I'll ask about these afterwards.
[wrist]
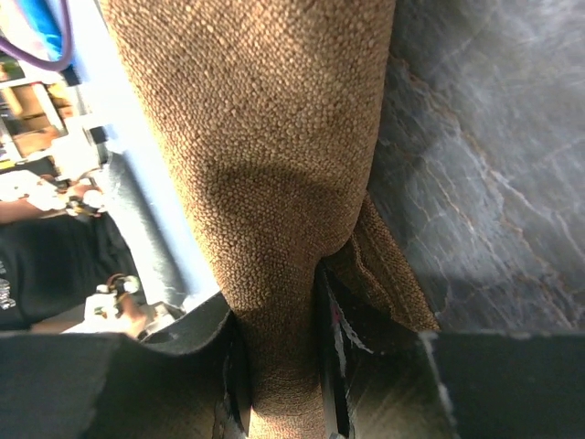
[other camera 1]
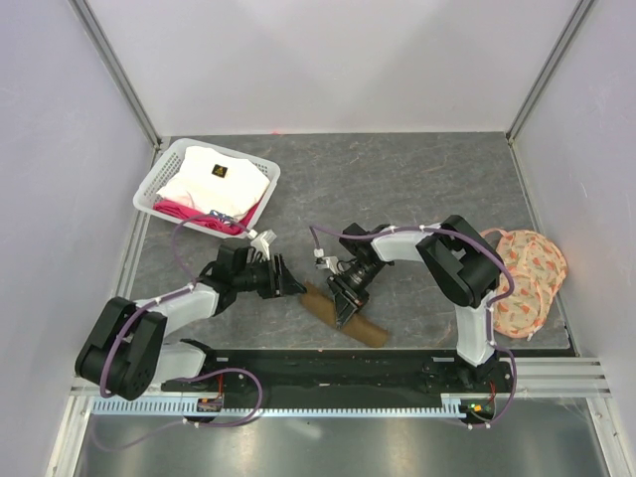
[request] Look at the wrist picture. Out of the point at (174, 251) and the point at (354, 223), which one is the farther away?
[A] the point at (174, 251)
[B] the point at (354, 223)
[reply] A
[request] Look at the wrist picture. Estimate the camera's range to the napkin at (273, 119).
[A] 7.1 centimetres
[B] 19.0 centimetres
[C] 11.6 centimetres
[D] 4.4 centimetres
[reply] A
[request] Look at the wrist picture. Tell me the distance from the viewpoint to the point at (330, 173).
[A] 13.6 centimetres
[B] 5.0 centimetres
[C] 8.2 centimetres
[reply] C
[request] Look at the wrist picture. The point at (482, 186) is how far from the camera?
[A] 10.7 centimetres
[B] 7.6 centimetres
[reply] B
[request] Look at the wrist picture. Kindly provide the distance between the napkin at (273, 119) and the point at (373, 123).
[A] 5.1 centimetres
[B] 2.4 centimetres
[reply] B
